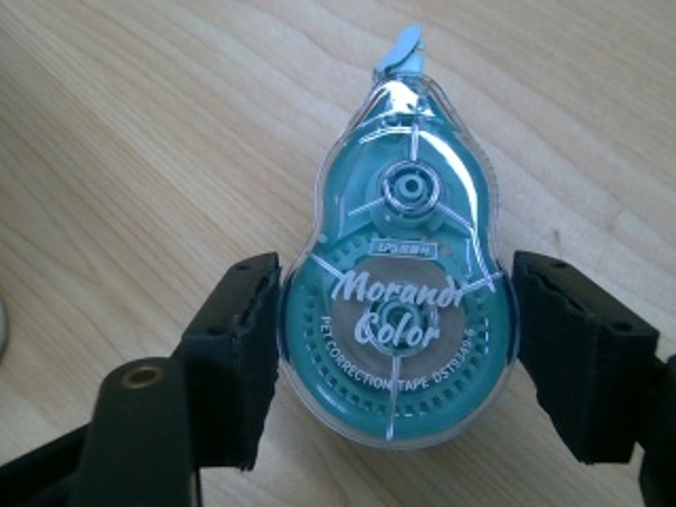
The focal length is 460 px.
Question: Pixel <26, 39> vs pixel <643, 351>, which is nearer the lens? Reply in plain English.
Answer: Between pixel <26, 39> and pixel <643, 351>, the one closer to the camera is pixel <643, 351>.

Question: Where along the depth axis is pixel <343, 465>, counting from the camera? Answer in m. Reply in plain English.
Answer: Pixel <343, 465> lies at roughly 0.129 m from the camera.

Question: Camera-to-pixel <51, 119> range? Answer in m. Reply in plain English.
Answer: Along the camera's viewing axis, pixel <51, 119> is 0.159 m out.

Question: I want to know how far pixel <96, 355> is from the camera. Answer in m. Reply in plain English.
Answer: The depth at pixel <96, 355> is 0.139 m.

Question: camera to pixel <26, 165> distance pls
Answer in m. Reply in plain English.
Answer: Along the camera's viewing axis, pixel <26, 165> is 0.155 m out.

Question: Check whether the distance from the camera to pixel <77, 174> is below 0.3 m.
Answer: yes

Question: Find the real distance, not the image one, between pixel <26, 39> and pixel <26, 165>. Answer in m. Reply in plain English.
Answer: Straight-line distance, pixel <26, 39> to pixel <26, 165>: 0.050 m.

